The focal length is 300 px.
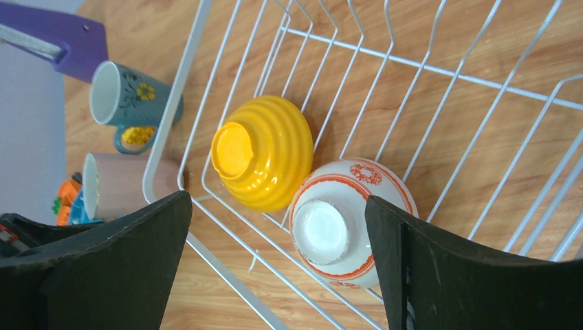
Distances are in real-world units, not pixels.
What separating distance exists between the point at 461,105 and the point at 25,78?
2.925 ft

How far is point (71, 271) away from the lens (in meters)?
0.069

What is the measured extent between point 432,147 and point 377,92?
7.4 centimetres

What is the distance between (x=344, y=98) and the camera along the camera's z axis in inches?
11.95

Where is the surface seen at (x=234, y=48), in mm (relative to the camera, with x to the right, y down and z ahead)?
(-72, -155, 397)

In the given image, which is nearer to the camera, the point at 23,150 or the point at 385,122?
the point at 385,122

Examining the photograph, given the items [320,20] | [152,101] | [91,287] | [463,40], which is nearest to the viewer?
[91,287]

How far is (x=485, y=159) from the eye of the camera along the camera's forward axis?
23.3cm

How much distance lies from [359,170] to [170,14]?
17.28 inches

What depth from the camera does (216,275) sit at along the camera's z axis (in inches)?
15.52

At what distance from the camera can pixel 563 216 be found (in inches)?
8.12

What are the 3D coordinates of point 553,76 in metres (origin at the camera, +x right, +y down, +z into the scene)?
(0.193, -0.063, 0.213)

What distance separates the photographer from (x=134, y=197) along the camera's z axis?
0.379 m

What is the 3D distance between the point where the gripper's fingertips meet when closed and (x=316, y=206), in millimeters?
75

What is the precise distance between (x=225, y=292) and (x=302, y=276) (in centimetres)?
12.4

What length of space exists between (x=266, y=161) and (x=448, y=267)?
0.692 feet

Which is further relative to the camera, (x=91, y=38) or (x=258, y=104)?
(x=91, y=38)

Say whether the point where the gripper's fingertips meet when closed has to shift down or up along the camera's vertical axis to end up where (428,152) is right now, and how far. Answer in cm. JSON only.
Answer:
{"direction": "up", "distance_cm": 2.8}

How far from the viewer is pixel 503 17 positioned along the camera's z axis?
9.11 inches

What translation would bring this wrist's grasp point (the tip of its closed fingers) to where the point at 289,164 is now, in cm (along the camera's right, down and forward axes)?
(0.6, -1.7, 12.3)

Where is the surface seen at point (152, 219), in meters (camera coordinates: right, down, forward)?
(-0.050, 0.021, 0.109)

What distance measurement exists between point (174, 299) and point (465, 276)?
0.466 meters

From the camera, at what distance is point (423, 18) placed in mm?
265

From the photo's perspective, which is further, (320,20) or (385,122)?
(320,20)

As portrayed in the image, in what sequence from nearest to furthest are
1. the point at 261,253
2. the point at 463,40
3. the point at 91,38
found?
the point at 463,40 → the point at 261,253 → the point at 91,38

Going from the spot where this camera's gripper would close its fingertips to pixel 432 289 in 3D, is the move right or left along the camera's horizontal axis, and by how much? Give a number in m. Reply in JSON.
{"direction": "right", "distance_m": 0.044}

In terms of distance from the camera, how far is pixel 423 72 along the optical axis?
10.37 inches
